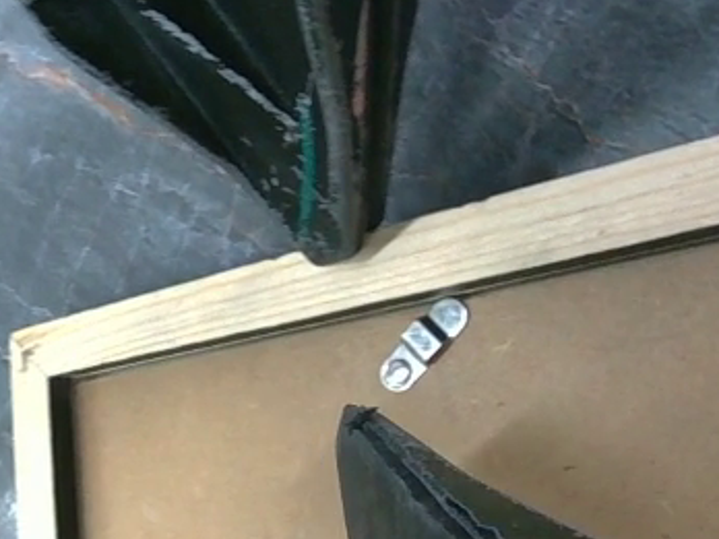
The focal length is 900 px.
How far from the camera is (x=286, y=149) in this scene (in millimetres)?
169

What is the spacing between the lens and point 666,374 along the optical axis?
166mm

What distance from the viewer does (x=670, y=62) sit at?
7.28 inches

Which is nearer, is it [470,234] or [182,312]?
[470,234]

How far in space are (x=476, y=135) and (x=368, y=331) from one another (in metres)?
0.048

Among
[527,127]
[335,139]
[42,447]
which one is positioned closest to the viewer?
[335,139]

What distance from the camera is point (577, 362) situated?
0.569ft

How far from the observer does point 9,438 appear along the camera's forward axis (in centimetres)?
26.0

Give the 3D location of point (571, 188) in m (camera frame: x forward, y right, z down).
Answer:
(0.169, 0.036, -0.014)

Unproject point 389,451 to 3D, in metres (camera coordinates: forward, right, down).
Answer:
(0.121, 0.004, 0.024)

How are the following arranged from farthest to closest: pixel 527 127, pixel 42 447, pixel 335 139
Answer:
1. pixel 42 447
2. pixel 527 127
3. pixel 335 139

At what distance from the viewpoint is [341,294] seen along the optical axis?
0.188 m

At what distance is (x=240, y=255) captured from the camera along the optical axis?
8.97 inches

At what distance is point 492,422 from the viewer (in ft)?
0.587

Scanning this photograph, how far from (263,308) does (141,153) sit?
0.256ft

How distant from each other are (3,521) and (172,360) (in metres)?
0.091

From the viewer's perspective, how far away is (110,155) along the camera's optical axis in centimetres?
25.6

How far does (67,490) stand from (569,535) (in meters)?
0.167

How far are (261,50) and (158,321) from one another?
8.1 centimetres

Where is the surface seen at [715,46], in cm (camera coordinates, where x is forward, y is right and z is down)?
(18.2, 6.3, -4.0)

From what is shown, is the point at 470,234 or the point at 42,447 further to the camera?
the point at 42,447

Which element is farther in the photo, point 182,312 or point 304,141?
point 182,312

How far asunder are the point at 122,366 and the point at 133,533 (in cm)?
4.3
